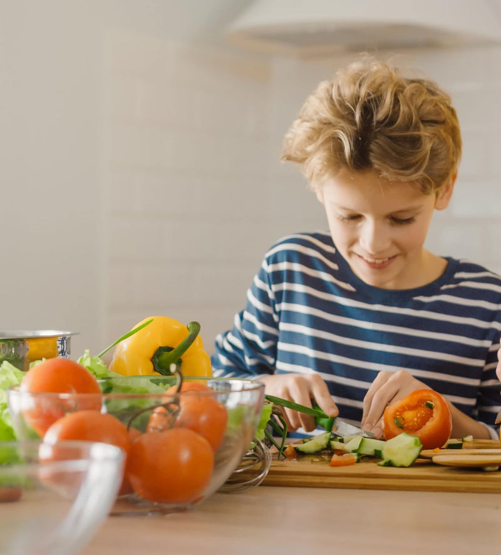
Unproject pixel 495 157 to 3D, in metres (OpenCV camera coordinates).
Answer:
(0.75, -0.37, 2.35)

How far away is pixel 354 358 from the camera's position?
1557 mm

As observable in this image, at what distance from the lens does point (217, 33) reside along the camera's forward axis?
2426mm

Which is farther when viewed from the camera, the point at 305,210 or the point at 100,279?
the point at 305,210

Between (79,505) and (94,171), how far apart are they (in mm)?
1810

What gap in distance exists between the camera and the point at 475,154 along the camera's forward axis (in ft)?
7.77

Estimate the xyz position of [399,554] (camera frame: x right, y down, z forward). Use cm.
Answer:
(12, 21, 59)

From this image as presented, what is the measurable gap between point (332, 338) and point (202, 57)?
1201 millimetres

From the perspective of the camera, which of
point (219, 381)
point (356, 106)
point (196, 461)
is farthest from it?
point (356, 106)

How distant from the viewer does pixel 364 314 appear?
1.57 meters

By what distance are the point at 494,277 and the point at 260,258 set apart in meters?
1.12

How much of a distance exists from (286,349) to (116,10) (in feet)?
3.89

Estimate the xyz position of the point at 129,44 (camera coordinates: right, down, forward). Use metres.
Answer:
(-0.35, -0.68, 2.22)

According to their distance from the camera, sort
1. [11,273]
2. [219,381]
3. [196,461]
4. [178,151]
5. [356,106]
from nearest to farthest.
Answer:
[196,461] < [219,381] < [356,106] < [11,273] < [178,151]

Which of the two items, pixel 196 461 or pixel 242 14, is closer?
pixel 196 461

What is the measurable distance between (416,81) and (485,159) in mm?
952

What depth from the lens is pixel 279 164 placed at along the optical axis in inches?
103

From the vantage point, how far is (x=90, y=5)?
214 cm

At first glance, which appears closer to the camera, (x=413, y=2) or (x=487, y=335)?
(x=487, y=335)

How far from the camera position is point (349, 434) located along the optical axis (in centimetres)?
101

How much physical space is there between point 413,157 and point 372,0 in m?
0.95

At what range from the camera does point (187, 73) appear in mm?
2365

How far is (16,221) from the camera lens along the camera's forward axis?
2.00 meters
